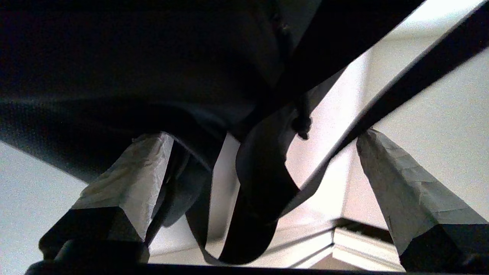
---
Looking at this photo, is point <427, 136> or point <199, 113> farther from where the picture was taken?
My answer is point <427, 136>.
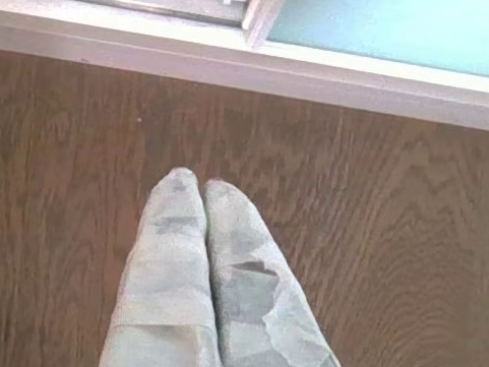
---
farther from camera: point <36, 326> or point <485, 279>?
Point <485, 279> lies farther out.
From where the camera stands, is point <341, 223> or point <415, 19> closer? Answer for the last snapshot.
That would be point <415, 19>.
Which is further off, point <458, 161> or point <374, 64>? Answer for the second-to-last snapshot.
Point <374, 64> is further away.
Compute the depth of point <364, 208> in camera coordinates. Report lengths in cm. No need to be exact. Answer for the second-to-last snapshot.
61 centimeters or so.
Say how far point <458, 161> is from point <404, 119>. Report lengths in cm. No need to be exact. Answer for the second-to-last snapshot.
~14 centimeters
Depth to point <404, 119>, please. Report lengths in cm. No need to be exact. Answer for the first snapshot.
About 60 centimeters.
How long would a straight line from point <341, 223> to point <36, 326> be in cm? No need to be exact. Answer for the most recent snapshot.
Looks like 31 centimeters.
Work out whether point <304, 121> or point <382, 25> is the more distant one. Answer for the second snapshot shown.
Farther: point <304, 121>
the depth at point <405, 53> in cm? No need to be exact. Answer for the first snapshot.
Depth: 61 centimeters.
